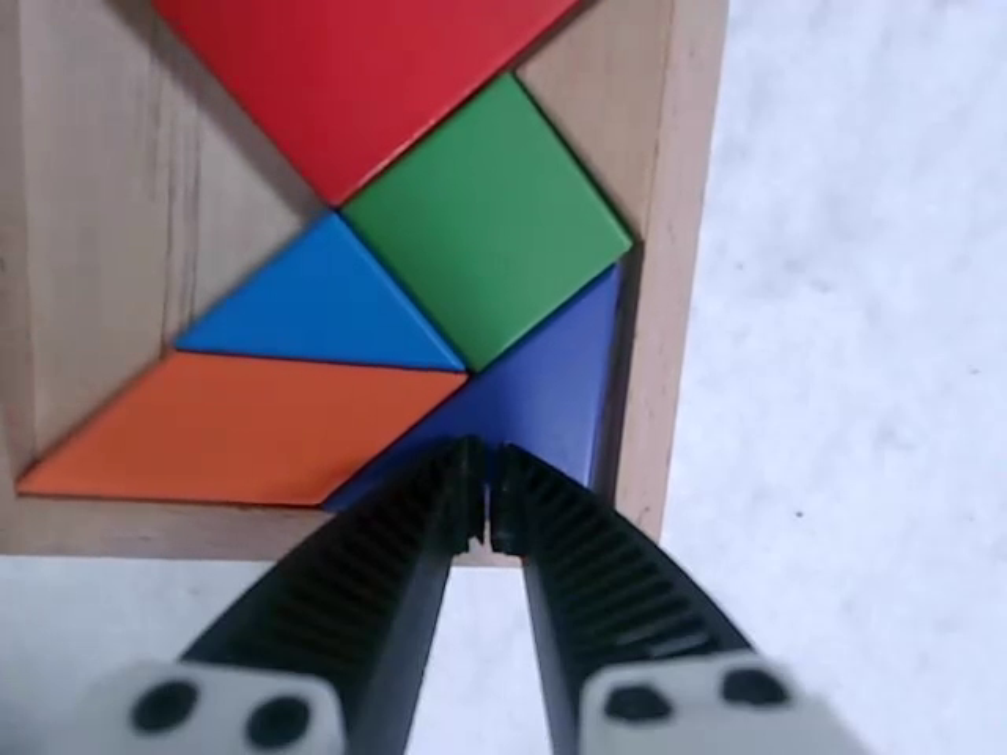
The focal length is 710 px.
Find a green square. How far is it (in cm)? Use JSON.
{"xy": [490, 220], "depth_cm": 11.5}
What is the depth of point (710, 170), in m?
0.131
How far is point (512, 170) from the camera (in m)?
0.114
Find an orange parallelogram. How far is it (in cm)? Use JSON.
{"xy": [238, 433], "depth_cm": 11.8}
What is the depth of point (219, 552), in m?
0.121
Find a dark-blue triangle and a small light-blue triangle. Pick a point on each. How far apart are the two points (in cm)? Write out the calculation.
Dark-blue triangle: at (543, 395), depth ≈ 12.3 cm
Small light-blue triangle: at (323, 307), depth ≈ 11.5 cm
Gap across the image ≈ 3.9 cm
Depth gap = 12.3 − 11.5 = 0.8 cm
Straight-line distance = √(gap across the image² + depth gap²) = √(3.9² + 0.8²) = 4.0 cm
